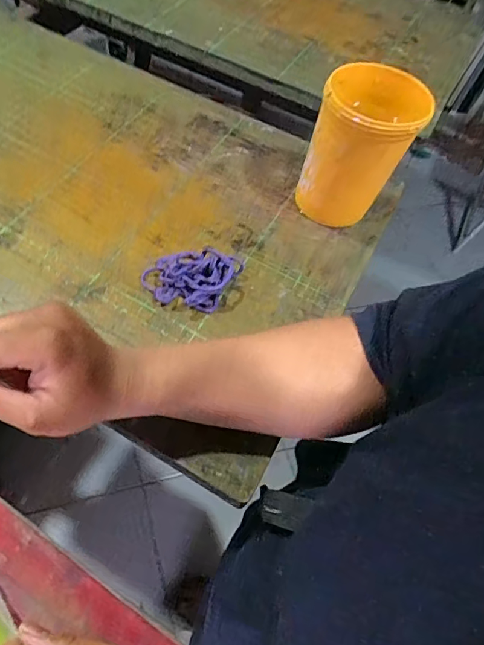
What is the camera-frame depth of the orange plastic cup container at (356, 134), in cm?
43.6
